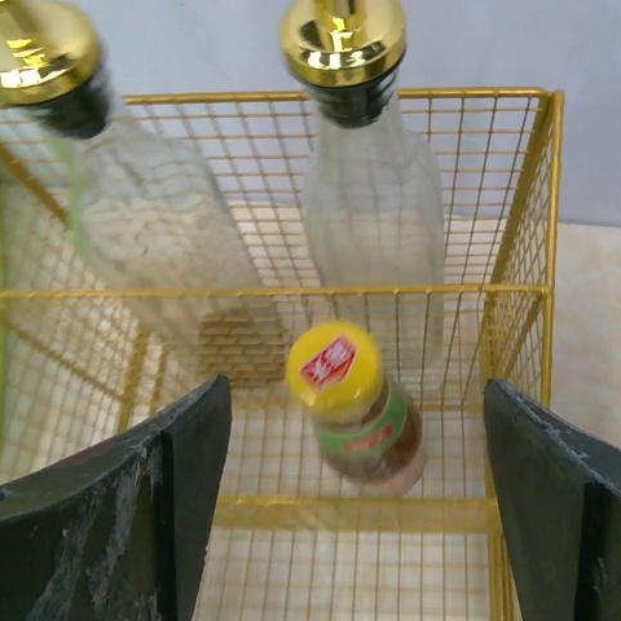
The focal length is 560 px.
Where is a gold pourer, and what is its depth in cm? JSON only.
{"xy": [342, 35], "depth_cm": 15.1}
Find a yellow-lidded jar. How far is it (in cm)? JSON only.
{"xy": [357, 404], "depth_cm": 19.1}
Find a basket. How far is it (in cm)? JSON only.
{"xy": [324, 553], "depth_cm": 37.1}
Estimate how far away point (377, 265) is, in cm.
22.2
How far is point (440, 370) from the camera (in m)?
0.415
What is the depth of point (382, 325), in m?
0.265
